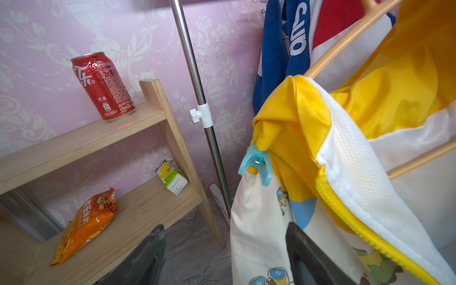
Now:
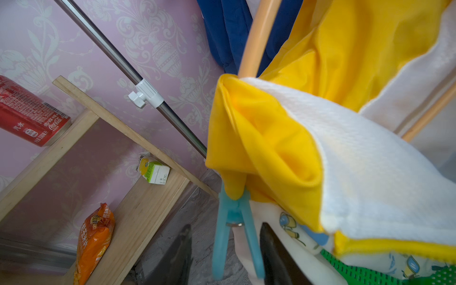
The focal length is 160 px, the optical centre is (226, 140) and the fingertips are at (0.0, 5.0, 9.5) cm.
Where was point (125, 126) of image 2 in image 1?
[179, 134]
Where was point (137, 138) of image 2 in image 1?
[182, 146]
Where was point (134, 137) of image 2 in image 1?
[181, 145]
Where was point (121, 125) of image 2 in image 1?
[177, 131]
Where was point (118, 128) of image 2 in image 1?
[174, 132]
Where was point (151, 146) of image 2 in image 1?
[188, 157]
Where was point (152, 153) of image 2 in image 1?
[184, 163]
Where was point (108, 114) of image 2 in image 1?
[173, 119]
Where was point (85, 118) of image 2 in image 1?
[157, 115]
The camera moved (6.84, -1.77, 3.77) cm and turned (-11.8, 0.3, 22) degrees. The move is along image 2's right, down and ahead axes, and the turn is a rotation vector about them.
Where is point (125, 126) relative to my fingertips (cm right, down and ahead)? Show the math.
In image 1: (179, 134)
Lens distortion: small
Without the rotation = (179, 134) rotated by (11.8, -0.3, -22) degrees = (172, 120)
Disparity in x = 172 − 125 = 47 px
Pixels from centre = 172 − 226 = -54 px
Depth = (focal length × move right − pixels from centre × move ahead) ÷ disparity = (160 × 6.84 − (-54) × 3.77) ÷ 47 = (1094.4 − (-203.58)) ÷ 47 = 1297.98 ÷ 47 = 27.6 cm
Right of the camera ≈ -17.4 cm
Down from the camera ≈ -2.2 cm
Offset = (right, down, depth) − fingertips = (-17.4, -2.2, 27.6) − (0.0, 5.0, 9.5) = (-17.4, -7.2, 18.1) cm
Would closing now pinch that exact spot? no
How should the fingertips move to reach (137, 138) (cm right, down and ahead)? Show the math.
In image 1: (182, 146)
Lens distortion: small
Without the rotation = (182, 146) rotated by (11.8, -0.3, -22) degrees = (180, 130)
Disparity in x = 180 − 137 = 43 px
Pixels from centre = 180 − 226 = -46 px
Depth = (focal length × move right − pixels from centre × move ahead) ÷ disparity = (160 × 6.84 − (-46) × 3.77) ÷ 43 = (1094.4 − (-173.42)) ÷ 43 = 1267.82 ÷ 43 = 29.5 cm
Right of the camera = (x − centre x) × depth ÷ focal length = (137 − 226) × 29.5 ÷ 160 = -16.4 cm
Down from the camera = (y − centre y) × depth ÷ focal length = (138 − 140) × 29.5 ÷ 160 = -0.4 cm
Offset = (right, down, depth) − fingertips = (-16.4, -0.4, 29.5) − (0.0, 5.0, 9.5) = (-16.4, -5.4, 20.0) cm
Would closing now pinch that exact spot? no
